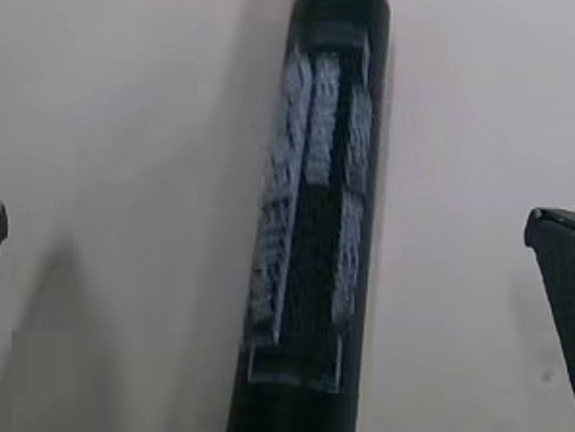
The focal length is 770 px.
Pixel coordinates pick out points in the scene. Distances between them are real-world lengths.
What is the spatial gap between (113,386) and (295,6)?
0.239ft

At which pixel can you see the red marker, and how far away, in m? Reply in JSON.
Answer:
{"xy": [314, 233], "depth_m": 0.115}

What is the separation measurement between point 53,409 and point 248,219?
44 mm

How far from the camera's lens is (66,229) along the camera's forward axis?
11.8 centimetres

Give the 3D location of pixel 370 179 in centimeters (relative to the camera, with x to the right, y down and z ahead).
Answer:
(1.3, -0.6, 12.3)

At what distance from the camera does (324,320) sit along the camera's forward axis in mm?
111

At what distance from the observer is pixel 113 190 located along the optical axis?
12.3 centimetres

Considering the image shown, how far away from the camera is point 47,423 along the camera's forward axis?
10.8 cm

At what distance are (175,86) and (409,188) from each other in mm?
44

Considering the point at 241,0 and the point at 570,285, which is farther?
the point at 241,0

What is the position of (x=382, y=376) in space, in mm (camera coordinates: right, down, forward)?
(14, 25, 123)

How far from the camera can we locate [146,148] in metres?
0.128

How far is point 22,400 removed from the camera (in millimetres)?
107

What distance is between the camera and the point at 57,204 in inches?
4.66

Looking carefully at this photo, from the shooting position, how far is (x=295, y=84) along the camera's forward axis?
12.6 centimetres
